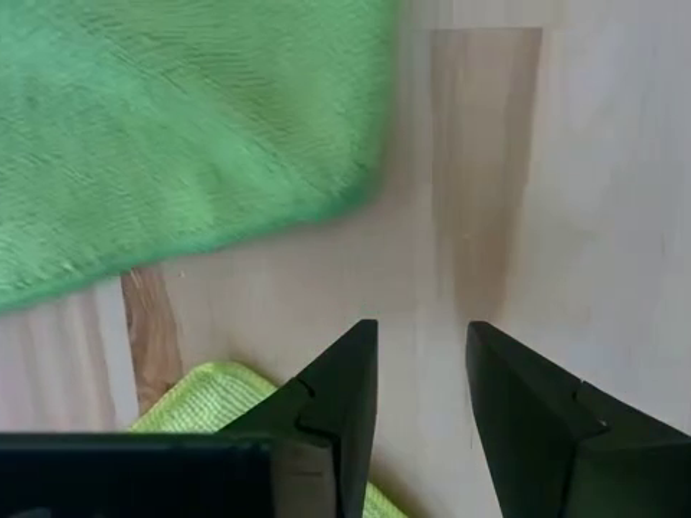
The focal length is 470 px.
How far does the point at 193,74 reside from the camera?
13.0 cm

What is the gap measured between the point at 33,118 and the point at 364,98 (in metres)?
0.091

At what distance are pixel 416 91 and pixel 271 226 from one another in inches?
2.20

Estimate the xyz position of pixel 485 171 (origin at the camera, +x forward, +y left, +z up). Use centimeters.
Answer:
(13.1, -4.0, 2.5)

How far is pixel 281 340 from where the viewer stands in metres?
0.143

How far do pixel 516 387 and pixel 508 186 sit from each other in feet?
0.242

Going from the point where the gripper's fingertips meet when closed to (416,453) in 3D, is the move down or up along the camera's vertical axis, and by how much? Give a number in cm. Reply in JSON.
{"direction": "down", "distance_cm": 4.2}

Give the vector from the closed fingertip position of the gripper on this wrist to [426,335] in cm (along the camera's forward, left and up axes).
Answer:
(3.2, -0.5, -0.3)

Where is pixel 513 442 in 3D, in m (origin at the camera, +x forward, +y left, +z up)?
(0.076, -0.028, -0.031)

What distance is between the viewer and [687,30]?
12.0cm

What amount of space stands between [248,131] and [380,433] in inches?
3.89

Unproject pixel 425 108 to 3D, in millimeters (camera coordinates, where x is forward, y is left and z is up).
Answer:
(129, -22, 42)

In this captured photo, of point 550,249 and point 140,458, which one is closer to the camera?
point 140,458

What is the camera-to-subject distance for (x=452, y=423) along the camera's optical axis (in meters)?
0.144

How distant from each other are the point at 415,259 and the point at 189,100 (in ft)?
0.252

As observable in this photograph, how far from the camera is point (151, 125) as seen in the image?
134 millimetres

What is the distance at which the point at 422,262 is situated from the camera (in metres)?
0.137

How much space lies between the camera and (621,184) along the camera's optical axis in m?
0.128

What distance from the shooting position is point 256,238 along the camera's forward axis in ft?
0.453

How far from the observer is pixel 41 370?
0.149 meters

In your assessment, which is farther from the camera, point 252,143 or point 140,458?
point 252,143

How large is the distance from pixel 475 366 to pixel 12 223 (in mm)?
133

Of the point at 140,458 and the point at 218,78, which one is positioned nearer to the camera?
the point at 140,458

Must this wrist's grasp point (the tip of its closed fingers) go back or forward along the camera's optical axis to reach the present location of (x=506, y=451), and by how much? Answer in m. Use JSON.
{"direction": "back", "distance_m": 0.029}

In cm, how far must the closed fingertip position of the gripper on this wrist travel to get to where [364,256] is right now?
3.9
